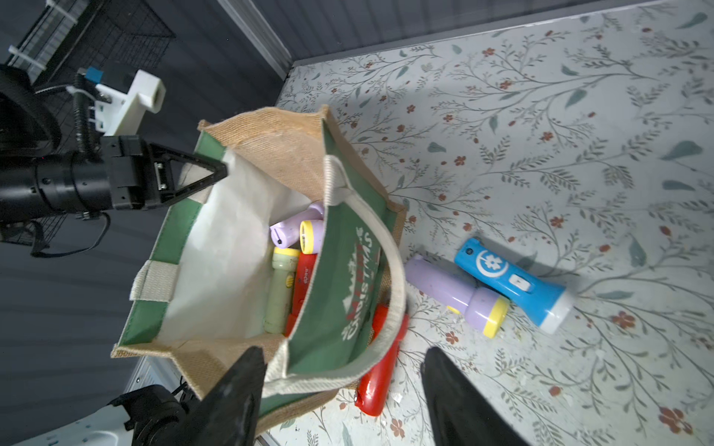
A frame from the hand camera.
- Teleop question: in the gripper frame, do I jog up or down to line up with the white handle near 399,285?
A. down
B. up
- A
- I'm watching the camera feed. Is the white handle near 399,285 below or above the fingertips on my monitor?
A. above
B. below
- A
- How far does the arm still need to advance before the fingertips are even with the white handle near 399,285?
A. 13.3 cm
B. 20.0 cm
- A
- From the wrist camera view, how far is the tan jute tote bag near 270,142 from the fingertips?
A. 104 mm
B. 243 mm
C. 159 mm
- B
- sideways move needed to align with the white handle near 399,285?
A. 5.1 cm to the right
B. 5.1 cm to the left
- A
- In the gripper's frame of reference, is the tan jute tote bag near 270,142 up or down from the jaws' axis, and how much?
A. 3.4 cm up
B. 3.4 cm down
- A
